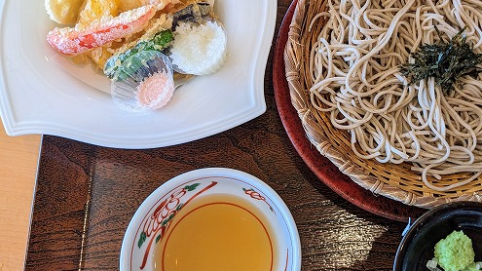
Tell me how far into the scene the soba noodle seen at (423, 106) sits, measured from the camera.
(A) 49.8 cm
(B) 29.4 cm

A

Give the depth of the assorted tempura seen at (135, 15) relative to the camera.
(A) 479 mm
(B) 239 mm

A

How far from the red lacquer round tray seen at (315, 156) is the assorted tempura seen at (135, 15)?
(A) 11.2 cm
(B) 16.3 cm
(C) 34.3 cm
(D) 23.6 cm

B

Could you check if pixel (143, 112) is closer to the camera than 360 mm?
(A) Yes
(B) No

B

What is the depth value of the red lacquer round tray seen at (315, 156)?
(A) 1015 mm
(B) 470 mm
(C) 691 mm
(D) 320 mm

B

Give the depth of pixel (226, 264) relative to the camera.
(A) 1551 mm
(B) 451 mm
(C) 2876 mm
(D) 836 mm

B

